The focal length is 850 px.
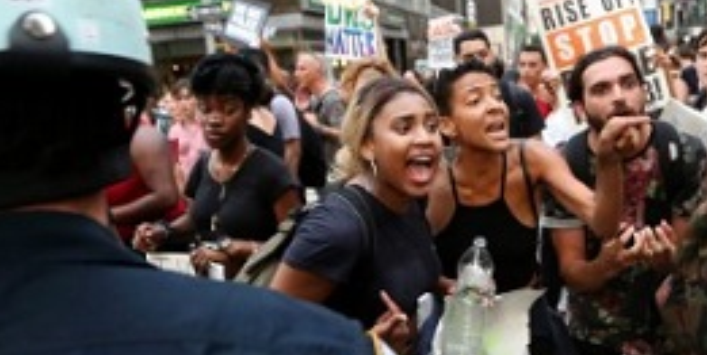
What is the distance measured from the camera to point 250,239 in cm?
411

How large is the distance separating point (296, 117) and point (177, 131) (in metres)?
1.02

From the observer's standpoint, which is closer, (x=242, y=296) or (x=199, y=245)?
(x=242, y=296)

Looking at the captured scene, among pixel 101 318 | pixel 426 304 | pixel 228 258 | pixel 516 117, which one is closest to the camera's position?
pixel 101 318

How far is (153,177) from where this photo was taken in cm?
481

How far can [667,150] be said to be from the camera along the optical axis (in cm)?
341

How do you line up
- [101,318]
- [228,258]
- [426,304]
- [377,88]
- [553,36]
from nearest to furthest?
[101,318] → [426,304] → [377,88] → [228,258] → [553,36]

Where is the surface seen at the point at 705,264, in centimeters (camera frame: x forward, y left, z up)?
(250, -106, -26)

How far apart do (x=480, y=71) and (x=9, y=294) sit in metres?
2.73

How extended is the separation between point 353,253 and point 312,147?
187 inches

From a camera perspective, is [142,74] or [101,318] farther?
[142,74]

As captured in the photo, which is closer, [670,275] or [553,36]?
[670,275]

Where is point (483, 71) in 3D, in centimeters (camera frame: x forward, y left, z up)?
(353, -55, 44)

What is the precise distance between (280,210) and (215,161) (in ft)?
1.52

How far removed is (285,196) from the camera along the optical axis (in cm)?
422

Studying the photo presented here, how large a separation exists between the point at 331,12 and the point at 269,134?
580 cm

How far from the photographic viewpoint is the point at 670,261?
9.69 feet

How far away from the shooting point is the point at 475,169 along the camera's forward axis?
11.1ft

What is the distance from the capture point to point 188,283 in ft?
3.71

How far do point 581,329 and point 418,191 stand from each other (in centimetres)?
99

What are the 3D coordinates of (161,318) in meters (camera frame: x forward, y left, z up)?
(1.06, 0.23, -0.17)

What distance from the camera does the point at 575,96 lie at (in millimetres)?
3794

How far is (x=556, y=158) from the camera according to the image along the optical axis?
3347mm
